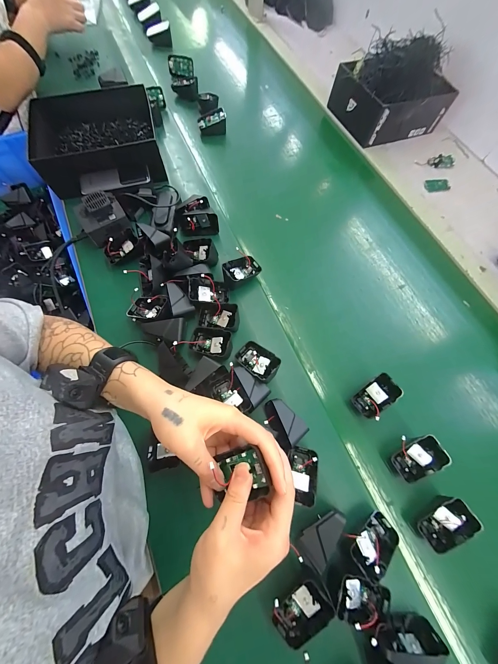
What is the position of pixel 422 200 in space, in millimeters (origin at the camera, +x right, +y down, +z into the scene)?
(407, -307, 583)

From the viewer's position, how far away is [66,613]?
0.164 meters

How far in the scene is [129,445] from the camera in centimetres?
34.7

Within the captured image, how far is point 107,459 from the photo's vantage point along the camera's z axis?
25.9 centimetres

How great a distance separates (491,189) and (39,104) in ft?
3.455

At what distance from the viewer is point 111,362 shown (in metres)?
0.274

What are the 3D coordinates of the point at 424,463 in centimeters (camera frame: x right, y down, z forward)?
(25.3, 18.9, 35.9)

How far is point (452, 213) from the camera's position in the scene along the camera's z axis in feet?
1.882

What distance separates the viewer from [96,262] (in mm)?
471

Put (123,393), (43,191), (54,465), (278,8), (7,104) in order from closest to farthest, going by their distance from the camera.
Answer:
1. (54,465)
2. (123,393)
3. (7,104)
4. (43,191)
5. (278,8)

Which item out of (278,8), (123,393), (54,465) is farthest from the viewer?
(278,8)

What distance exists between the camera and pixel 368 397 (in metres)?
0.391

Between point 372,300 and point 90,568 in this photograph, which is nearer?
point 90,568

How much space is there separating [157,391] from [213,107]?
0.720m

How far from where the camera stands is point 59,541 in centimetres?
18.2

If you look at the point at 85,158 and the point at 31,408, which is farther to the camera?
the point at 85,158

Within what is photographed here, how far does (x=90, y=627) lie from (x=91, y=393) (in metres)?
0.170

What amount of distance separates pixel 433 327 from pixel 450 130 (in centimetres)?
64.8

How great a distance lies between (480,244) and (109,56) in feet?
3.650

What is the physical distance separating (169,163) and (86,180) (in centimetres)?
18.0

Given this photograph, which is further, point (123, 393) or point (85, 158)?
point (85, 158)

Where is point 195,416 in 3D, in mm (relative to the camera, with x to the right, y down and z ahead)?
(-50, 80, 234)

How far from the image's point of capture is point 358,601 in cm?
29.9
